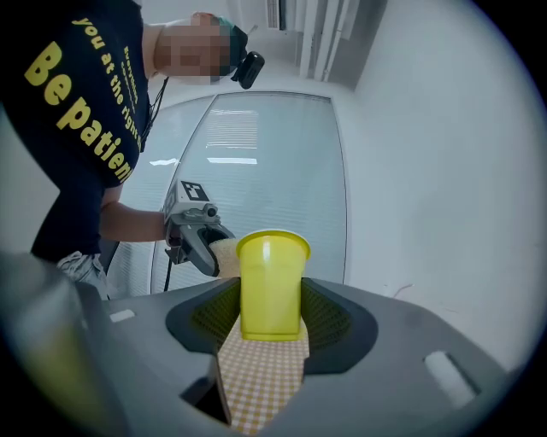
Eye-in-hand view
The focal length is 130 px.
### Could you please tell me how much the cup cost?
I'm sorry, but the photo doesn't show what the cup cost.

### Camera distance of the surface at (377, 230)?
23.1 in

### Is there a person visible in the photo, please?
Yes, a person is visible on the left side of the photo.

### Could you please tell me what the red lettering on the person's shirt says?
The lettering on the shirt is actually yellow rather than red, and its large words appear to read "Be patient".

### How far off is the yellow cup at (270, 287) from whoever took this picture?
3.4 in

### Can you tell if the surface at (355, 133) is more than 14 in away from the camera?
Yes

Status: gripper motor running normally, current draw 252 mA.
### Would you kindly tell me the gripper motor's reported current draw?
The reported current draw of the gripper motor is 252 mA.

